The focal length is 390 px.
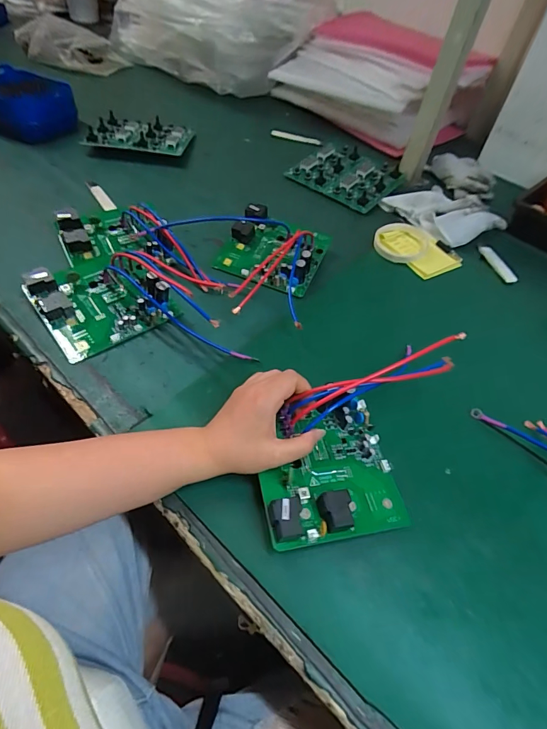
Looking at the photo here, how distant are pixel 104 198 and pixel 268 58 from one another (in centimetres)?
64.5

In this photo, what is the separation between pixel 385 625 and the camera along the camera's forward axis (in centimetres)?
33.3

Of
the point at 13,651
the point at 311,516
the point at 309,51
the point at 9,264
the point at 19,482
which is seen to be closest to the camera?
the point at 13,651

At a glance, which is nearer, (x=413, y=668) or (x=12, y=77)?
(x=413, y=668)

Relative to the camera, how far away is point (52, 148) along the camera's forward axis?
0.79 m

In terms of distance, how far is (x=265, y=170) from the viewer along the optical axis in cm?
82.2

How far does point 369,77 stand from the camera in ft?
2.90

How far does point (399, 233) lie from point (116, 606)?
686 millimetres

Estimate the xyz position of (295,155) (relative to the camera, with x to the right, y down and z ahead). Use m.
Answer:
(0.049, -0.459, 0.861)

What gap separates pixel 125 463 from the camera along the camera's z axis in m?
0.34

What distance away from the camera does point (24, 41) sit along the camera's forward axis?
116.4cm

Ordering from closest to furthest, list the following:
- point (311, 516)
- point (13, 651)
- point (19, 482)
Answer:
point (13, 651)
point (19, 482)
point (311, 516)

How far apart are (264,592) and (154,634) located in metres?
0.47

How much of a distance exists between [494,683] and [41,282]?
62.1 cm

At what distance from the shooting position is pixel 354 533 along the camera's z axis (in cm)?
36.3

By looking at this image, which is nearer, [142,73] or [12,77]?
[12,77]

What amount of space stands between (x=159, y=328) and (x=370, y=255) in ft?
1.20

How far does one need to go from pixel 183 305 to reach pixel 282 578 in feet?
1.19

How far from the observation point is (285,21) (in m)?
0.91

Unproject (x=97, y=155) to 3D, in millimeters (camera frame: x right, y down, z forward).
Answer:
(-352, -418, 787)

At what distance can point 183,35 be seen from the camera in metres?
0.97

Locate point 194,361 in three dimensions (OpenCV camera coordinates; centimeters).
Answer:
(-10.0, -0.4, 49.9)

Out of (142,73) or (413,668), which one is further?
(142,73)
